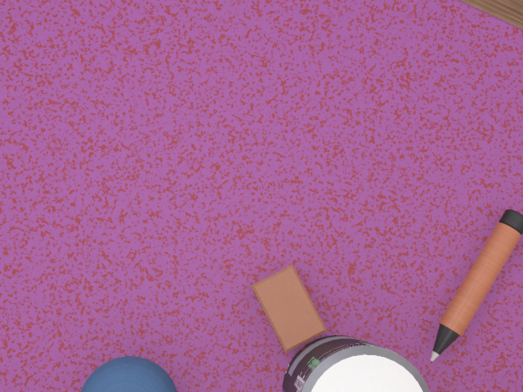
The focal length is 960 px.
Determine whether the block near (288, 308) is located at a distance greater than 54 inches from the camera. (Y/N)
N
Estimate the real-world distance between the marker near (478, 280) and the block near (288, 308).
Roughly 4.5 inches
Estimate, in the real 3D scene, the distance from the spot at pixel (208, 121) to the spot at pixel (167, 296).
Roughly 4.3 inches
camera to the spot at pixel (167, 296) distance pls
Roughly 22.6 inches
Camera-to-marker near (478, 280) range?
Roughly 22.3 inches
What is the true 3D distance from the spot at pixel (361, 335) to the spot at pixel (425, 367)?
Roughly 1.7 inches
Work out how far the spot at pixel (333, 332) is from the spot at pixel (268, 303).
Roughly 1.9 inches
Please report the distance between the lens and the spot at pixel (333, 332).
Roughly 22.7 inches
